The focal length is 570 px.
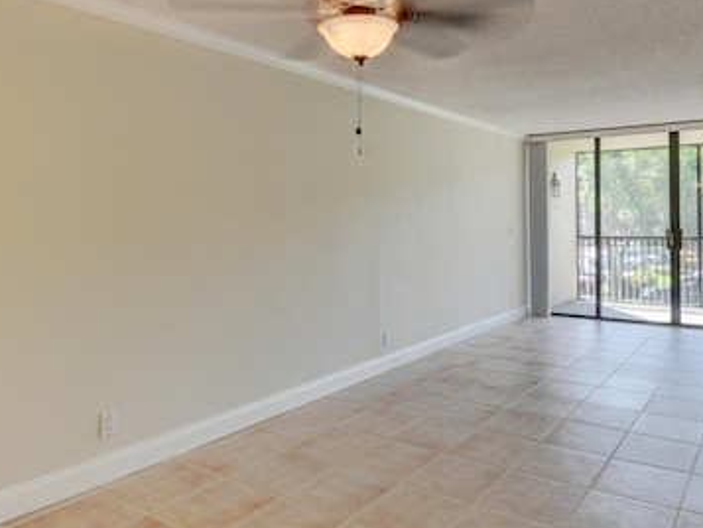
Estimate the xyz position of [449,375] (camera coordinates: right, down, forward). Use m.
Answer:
(0.82, 0.90, 4.60)

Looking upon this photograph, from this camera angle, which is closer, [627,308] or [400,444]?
[400,444]

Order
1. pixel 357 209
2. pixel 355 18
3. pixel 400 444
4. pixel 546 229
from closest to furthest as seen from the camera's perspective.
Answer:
pixel 355 18, pixel 400 444, pixel 357 209, pixel 546 229

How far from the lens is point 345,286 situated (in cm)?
435

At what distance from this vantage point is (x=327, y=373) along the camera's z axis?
427 centimetres

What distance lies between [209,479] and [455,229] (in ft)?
11.2

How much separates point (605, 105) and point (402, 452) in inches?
143

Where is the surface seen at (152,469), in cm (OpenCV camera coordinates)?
(-99, 105, 322)

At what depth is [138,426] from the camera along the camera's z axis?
322 cm

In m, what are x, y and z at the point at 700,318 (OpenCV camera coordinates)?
(4.10, 0.65, 6.15)

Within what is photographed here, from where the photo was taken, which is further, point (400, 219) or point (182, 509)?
point (400, 219)

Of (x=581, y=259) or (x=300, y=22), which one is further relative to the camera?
(x=581, y=259)

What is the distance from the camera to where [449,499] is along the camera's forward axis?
8.70 ft

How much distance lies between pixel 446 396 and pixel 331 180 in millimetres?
1770

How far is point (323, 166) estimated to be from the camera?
4111 millimetres

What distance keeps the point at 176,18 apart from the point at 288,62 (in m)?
0.86

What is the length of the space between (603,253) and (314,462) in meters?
5.30

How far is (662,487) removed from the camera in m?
2.55

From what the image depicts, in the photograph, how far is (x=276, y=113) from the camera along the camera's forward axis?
3.77 meters

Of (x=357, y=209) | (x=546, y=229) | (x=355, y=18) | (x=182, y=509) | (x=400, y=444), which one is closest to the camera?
(x=355, y=18)

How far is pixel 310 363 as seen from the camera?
4131 mm

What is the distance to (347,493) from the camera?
9.18 ft

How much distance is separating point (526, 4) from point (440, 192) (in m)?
3.22
